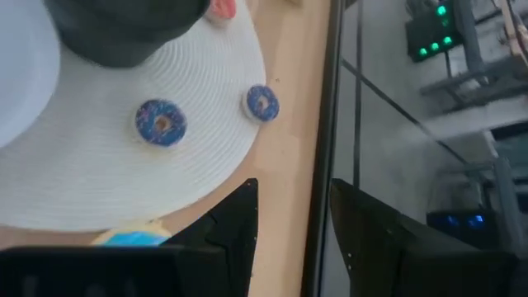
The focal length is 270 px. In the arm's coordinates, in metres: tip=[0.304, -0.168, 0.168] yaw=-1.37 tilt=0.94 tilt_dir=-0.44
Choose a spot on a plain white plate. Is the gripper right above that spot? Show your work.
Plain white plate: pixel (30, 53)
Going straight down, the gripper lands at: (150, 219)
Gap right in the image ≈ -0.109 m
Gap up in the image ≈ 0.116 m
Image right, in the arm's axes = (cos(yaw), sin(yaw)) = (cos(-1.37), sin(-1.37)) = (0.199, -0.980)
Image up, in the arm's axes = (-sin(yaw), cos(yaw)) = (0.980, 0.199)
Move = gap right * image right + gap up * image up = -0.109 * (0.199, -0.980) + 0.116 * (0.980, 0.199) = (0.092, 0.130) m
Target = tip + move = (0.304, -0.168) + (0.092, 0.130) = (0.396, -0.038) m
Distance to move = sqrt(0.092^2 + 0.130^2) = 0.159 m
Lined up (within 0.02 m)? 0.159 >= 0.02, so no
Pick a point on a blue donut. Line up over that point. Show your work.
Blue donut: pixel (160, 120)
Going straight down, the gripper lands at: (150, 219)
Gap right in the image ≈ -0.009 m (measured parallel to the ground, though from here the point appears right of the landing spot)
Gap up in the image ≈ 0.087 m
Image right, in the arm's axes = (cos(yaw), sin(yaw)) = (cos(-1.37), sin(-1.37)) = (0.199, -0.980)
Image up, in the arm's axes = (-sin(yaw), cos(yaw)) = (0.980, 0.199)
Move = gap right * image right + gap up * image up = -0.009 * (0.199, -0.980) + 0.087 * (0.980, 0.199) = (0.083, 0.026) m
Target = tip + move = (0.304, -0.168) + (0.083, 0.026) = (0.387, -0.142) m
Distance to move = sqrt(0.083^2 + 0.026^2) = 0.087 m
Lined up before the move (within 0.02 m)? 0.087 >= 0.02, so no
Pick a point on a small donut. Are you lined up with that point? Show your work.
Small donut: pixel (259, 100)
Going straight down, the gripper lands at: (150, 219)
Gap right in the image ≈ 0.102 m
Gap up in the image ≈ 0.146 m
Image right, in the arm's axes = (cos(yaw), sin(yaw)) = (cos(-1.37), sin(-1.37)) = (0.199, -0.980)
Image up, in the arm's axes = (-sin(yaw), cos(yaw)) = (0.980, 0.199)
Move = gap right * image right + gap up * image up = 0.102 * (0.199, -0.980) + 0.146 * (0.980, 0.199) = (0.163, -0.071) m
Target = tip + move = (0.304, -0.168) + (0.163, -0.071) = (0.467, -0.239) m
Distance to move = sqrt(0.163^2 + (-0.071)^2) = 0.178 m
Lined up (within 0.02 m)? 0.178 >= 0.02, so no
